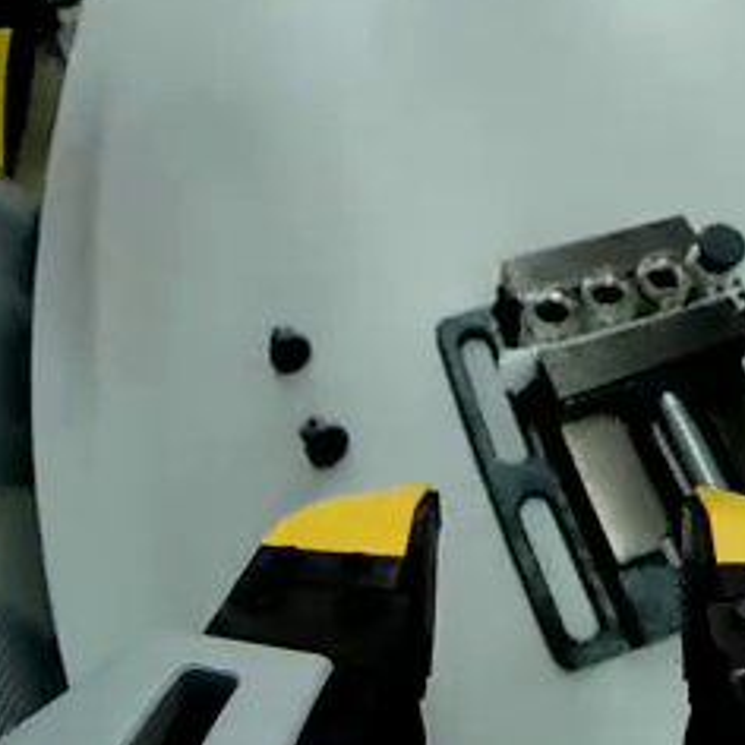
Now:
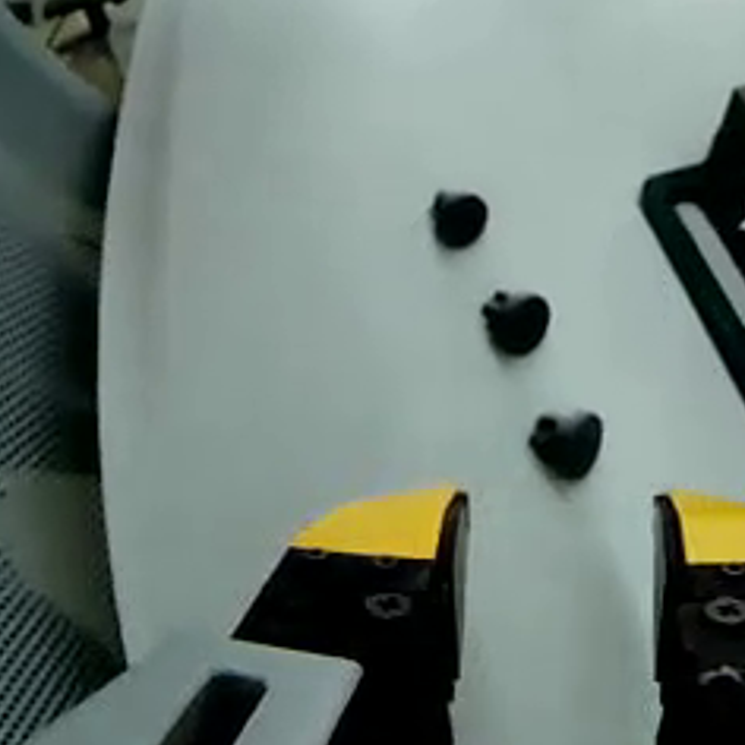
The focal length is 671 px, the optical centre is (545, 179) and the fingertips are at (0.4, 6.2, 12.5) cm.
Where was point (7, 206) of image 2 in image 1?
out of view
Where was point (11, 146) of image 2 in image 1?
out of view
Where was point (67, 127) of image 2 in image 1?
[1, 229]
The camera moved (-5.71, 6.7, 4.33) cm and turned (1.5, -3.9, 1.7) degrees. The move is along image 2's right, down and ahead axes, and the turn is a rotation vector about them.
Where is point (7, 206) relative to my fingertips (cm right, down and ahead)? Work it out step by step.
Match in image 1: out of view, so can't triangulate
Depth: about 20.4 cm
Right of the camera: about -21.4 cm
Down from the camera: about 1.1 cm
Offset = (right, down, depth) - fingertips = (-21.4, 1.1, 20.4) - (0.4, 6.2, 12.5) = (-21.8, -5.1, 7.9) cm
Would closing now pinch that exact spot? no
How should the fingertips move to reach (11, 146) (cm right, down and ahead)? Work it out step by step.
Match in image 1: out of view, so can't triangulate
Depth: about 21.4 cm
Right of the camera: about -22.3 cm
Down from the camera: about -1.4 cm
Offset = (right, down, depth) - fingertips = (-22.3, -1.4, 21.4) - (0.4, 6.2, 12.5) = (-22.7, -7.6, 8.9) cm
Would closing now pinch that exact spot? no
